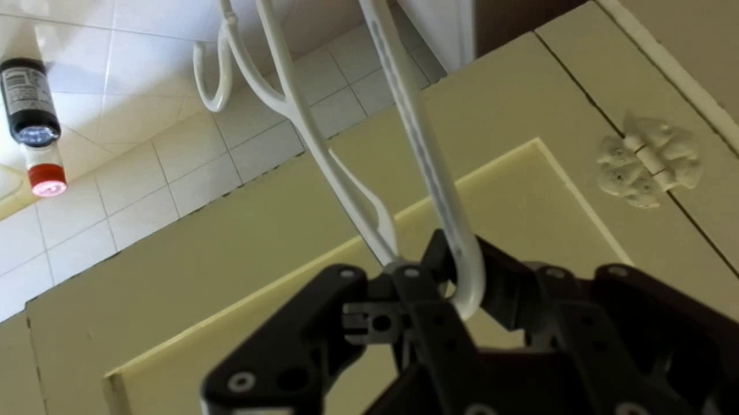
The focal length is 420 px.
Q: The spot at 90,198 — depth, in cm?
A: 69.4 centimeters.
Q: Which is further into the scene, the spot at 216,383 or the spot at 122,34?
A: The spot at 122,34.
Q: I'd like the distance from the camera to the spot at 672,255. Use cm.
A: 24.7 centimeters.
